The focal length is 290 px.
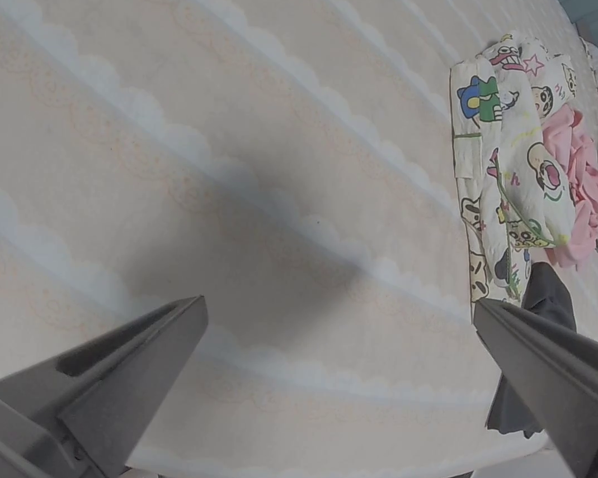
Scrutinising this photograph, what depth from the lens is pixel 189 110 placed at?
133 mm

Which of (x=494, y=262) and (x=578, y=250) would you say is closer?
(x=494, y=262)

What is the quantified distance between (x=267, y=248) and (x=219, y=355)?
0.197 feet

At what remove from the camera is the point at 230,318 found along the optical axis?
14.8 cm

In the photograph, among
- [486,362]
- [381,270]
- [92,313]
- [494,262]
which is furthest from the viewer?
[486,362]

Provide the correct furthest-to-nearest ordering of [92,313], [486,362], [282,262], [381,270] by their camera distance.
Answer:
[486,362], [381,270], [282,262], [92,313]

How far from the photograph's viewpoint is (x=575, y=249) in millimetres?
301

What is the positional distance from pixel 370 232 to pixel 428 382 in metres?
0.141

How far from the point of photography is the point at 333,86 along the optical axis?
0.554 ft

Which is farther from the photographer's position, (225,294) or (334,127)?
(334,127)

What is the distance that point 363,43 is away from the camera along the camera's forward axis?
0.582 feet

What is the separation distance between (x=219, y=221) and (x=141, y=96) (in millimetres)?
73

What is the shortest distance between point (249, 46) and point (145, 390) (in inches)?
6.50

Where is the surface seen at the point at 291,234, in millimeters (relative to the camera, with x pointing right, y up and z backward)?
(-4, 2, -162)

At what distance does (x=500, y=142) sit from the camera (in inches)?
8.09

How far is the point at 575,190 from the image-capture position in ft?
0.955

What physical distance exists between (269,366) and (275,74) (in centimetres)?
16.4

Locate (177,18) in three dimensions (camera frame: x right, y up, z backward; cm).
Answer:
(-7.1, 11.4, -12.3)

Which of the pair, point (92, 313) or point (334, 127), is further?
point (334, 127)

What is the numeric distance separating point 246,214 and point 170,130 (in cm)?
5.7

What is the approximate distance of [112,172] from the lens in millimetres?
120

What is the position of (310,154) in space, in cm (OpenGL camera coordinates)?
(0.6, 4.9, -16.5)

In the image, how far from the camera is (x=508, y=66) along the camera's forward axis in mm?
205
